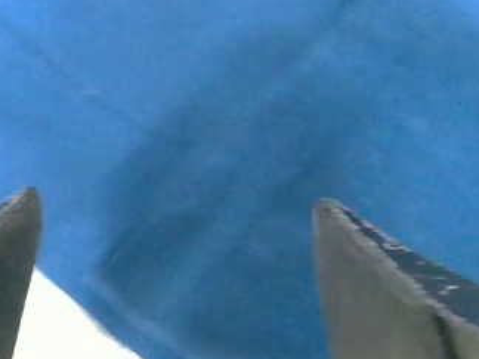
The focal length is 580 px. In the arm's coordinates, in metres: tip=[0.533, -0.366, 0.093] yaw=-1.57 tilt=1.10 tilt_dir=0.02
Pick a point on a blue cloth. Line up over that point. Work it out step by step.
Blue cloth: pixel (195, 11)
Going straight down, the gripper lands at: (189, 227)
Gap right in the picture ≈ 0.001 m
Gap up in the picture ≈ 0.084 m
Picture right, in the arm's axes = (cos(yaw), sin(yaw)) = (cos(-1.57), sin(-1.57)) = (0.001, -1.000)
Picture up, in the arm's axes = (-sin(yaw), cos(yaw)) = (1.000, 0.001)
Move = gap right × picture right + gap up × picture up = 0.001 × (0.001, -1.000) + 0.084 × (1.000, 0.001) = (0.084, -0.001) m
New position = tip + move = (0.533, -0.366) + (0.084, -0.001) = (0.617, -0.367) m
Length of the move = √(0.084² + (-0.001)²) = 0.084 m
Lined up to begin with (within 0.02 m)? 0.084 ≥ 0.02, so no
